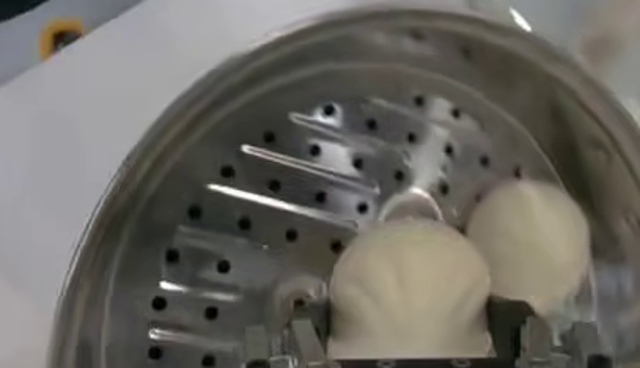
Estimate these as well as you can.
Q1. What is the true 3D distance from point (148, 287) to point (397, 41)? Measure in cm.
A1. 17 centimeters.

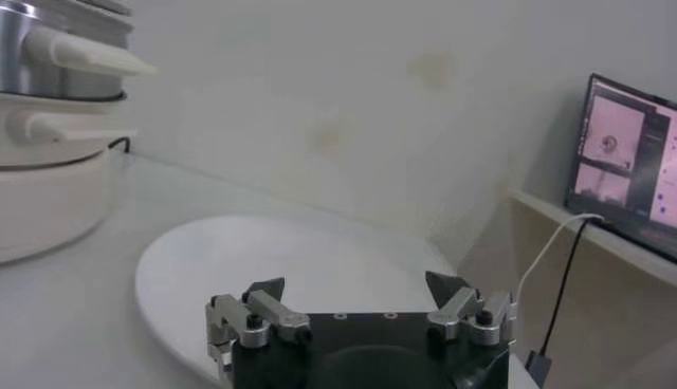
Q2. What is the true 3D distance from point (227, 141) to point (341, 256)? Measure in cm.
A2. 33 centimeters.

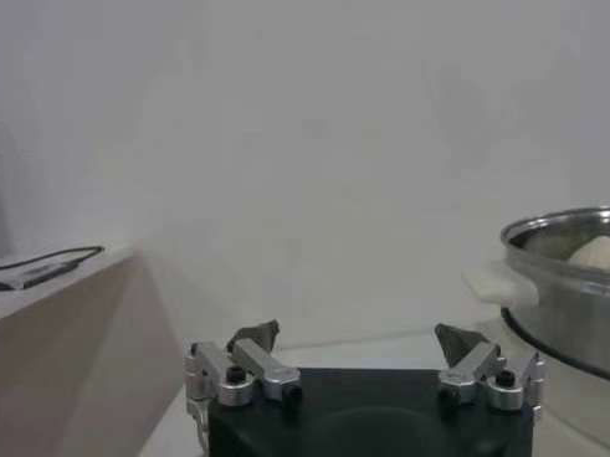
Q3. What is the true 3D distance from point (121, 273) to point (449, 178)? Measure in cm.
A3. 56 centimeters.

